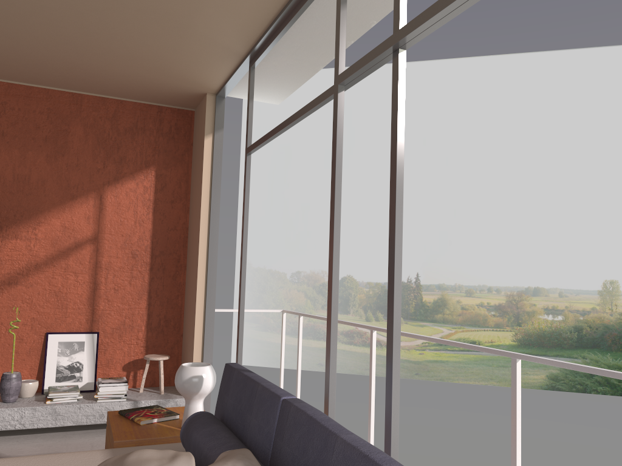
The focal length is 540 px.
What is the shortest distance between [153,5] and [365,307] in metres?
18.9

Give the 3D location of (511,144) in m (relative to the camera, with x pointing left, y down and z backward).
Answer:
(-7.67, -3.40, -20.59)

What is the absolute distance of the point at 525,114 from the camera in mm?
20554

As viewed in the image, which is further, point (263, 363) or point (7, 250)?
point (263, 363)

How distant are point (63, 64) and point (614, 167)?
19880 millimetres

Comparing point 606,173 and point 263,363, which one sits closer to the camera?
point 606,173

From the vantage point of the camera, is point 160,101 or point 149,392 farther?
point 160,101

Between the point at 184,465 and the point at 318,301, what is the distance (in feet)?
67.3

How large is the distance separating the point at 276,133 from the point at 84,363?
306 centimetres

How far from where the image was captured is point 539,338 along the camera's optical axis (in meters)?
19.7

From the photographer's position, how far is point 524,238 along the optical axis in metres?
20.1

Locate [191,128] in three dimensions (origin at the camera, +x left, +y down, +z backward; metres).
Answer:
(1.26, -1.10, -5.71)

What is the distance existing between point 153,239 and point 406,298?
16.8m

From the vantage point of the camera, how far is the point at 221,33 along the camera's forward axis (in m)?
3.92

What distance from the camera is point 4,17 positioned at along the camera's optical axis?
3787mm

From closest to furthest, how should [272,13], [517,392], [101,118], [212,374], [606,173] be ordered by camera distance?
[517,392]
[212,374]
[272,13]
[101,118]
[606,173]

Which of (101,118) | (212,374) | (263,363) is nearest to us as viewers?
(212,374)

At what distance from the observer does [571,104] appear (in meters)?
20.1

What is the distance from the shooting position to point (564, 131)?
65.9ft

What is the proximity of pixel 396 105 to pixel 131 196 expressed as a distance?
12.6 feet

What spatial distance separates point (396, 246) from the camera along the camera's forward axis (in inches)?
86.1

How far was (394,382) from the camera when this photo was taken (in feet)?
7.03

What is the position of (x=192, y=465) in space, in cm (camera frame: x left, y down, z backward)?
(39, 76, -175)
